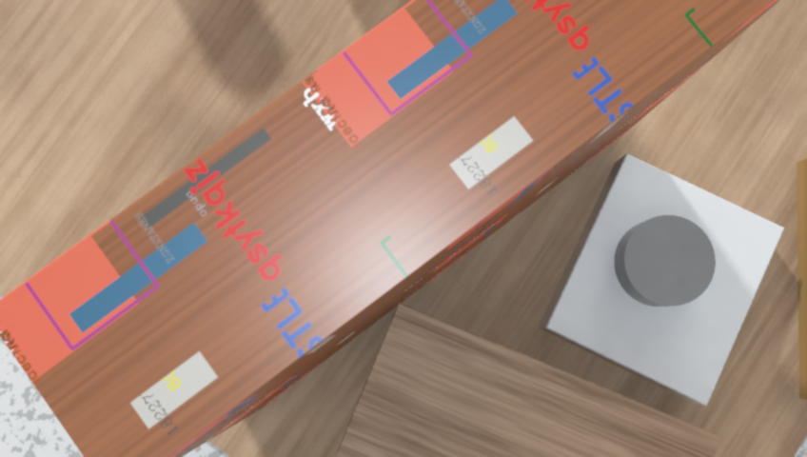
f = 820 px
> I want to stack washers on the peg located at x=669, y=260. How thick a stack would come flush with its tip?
Roughly 0.6 in
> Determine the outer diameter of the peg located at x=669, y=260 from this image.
Roughly 1.3 in
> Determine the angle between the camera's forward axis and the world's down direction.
Roughly 7°
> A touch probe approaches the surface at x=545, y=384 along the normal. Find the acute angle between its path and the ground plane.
Roughly 90°
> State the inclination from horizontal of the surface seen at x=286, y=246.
Roughly 0°
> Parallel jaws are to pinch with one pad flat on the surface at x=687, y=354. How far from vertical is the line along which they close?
Roughly 0°
